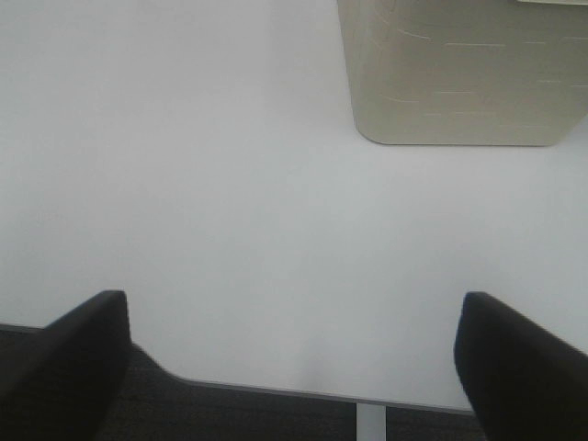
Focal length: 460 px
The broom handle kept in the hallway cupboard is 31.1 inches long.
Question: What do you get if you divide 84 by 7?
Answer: 12

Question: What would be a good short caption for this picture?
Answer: Beige container on a white table

Question: Check whether the surface at (399, 294) lies at a greater depth than the surface at (570, 195). Format: JSON
Answer: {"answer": false}

Question: What is the depth value of the surface at (429, 127)? (Unit: centimeters) Format: JSON
Answer: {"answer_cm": 40}

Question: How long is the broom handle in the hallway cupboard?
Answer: The broom handle is 31.1 inches long.

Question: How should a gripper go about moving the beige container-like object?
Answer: Grip it gently but firmly by its sides and keep it level in case there is something inside.

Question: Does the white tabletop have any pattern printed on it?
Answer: No, the white surface looks plain, with no printed pattern.

Question: Please tell me the depth of the bin located at (459, 84) as seen from the camera. (Unit: centimeters) Format: JSON
Answer: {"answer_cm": 35}

Question: i need the depth for the surface at (61, 309)
(Unit: centimeters) Format: JSON
Answer: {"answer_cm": 34}

